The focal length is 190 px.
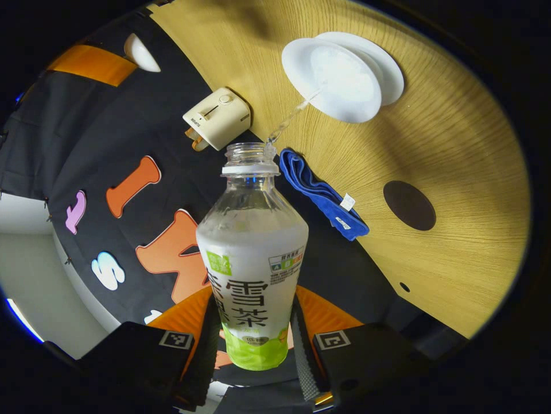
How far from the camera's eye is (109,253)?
55.4cm

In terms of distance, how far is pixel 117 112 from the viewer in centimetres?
42.2

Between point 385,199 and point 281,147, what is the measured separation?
331 millimetres

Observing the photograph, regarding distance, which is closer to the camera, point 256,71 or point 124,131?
point 256,71

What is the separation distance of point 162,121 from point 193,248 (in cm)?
53.0

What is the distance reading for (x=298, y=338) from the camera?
7.6 centimetres

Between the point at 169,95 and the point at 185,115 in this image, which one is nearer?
the point at 185,115

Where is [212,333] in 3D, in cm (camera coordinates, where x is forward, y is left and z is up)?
(7.9, 3.4, -8.4)

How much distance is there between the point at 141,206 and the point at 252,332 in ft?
2.247

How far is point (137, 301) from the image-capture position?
0.554 metres

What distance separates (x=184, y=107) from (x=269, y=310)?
716mm

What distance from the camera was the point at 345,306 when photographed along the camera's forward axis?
512 millimetres

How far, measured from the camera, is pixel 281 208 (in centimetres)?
9.1

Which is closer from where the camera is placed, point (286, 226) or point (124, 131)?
point (286, 226)

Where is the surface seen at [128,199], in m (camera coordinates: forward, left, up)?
(0.556, 0.575, 0.038)

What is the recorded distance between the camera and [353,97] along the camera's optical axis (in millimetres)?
75

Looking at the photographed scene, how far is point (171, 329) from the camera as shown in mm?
66
